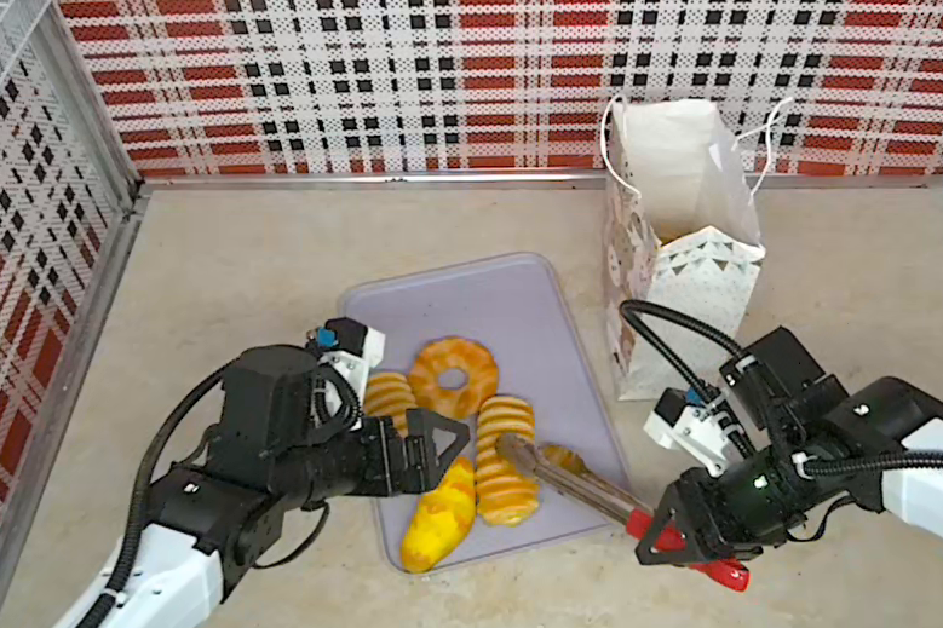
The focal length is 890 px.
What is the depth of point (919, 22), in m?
1.089
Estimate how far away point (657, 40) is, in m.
1.123
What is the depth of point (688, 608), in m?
0.862
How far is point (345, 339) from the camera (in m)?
0.740
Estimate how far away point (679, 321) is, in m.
0.692
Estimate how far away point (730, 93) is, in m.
1.189
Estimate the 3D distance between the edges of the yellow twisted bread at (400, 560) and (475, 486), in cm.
10.3
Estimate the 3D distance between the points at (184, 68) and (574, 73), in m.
0.502
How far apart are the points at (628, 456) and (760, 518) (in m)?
0.285
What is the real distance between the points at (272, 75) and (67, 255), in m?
0.349
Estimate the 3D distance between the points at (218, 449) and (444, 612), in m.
0.347
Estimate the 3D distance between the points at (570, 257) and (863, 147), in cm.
45.3
